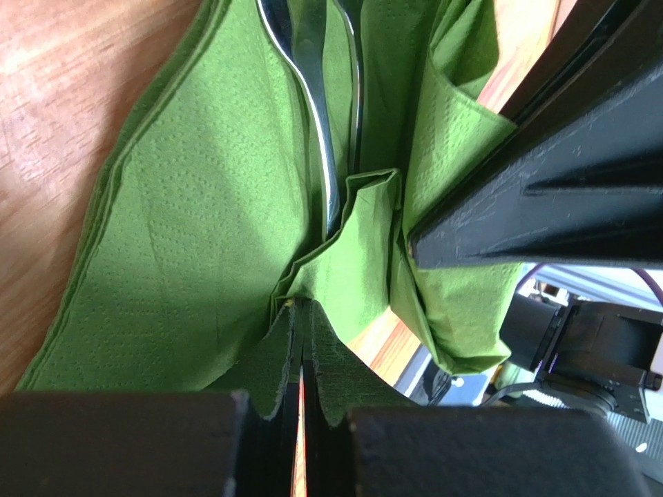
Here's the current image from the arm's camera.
2 inches: is pixel (442, 83) farther than that from the camera? (Y/N)
Y.
From the camera, how far is pixel (357, 252)? Tell me briefly.
Roughly 6.1 inches.
Distance of pixel (1, 302) relative to pixel (95, 112)? Tell me briefly.
About 1.4 inches.
